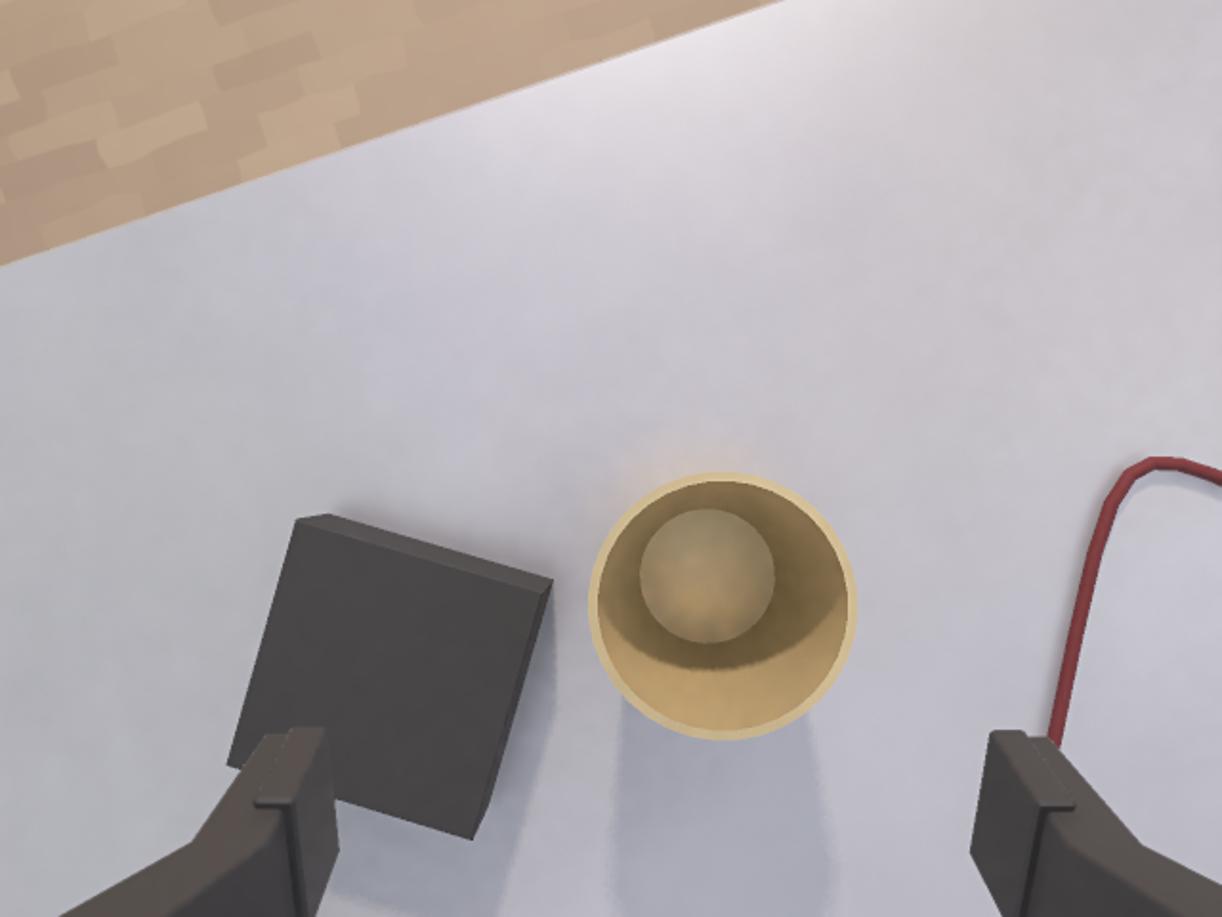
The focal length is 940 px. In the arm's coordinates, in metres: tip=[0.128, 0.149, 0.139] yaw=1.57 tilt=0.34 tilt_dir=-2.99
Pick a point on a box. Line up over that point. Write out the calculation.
Box: pixel (396, 667)
Spot straight below the gripper: (652, 595)
Offset right in the image ≈ -0.093 m
Offset up in the image ≈ -0.023 m
Image right, in the arm's axes = (cos(yaw), sin(yaw)) = (cos(1.57), sin(1.57)) = (0.001, 1.000)
Image up, in the arm's axes = (-sin(yaw), cos(yaw)) = (-1.000, 0.001)
Move = offset right × image right + offset up × image up = -0.093 × (0.001, 1.000) + (-0.023) × (-1.000, 0.001) = (0.023, -0.093) m
Goal = tip + move = (0.128, 0.149) + (0.023, -0.093) = (0.151, 0.056) m
Length of the move = √(0.023² + (-0.093)²) = 0.096 m
Lined up before the move (within 0.02 m)? 0.096 ≥ 0.02, so no
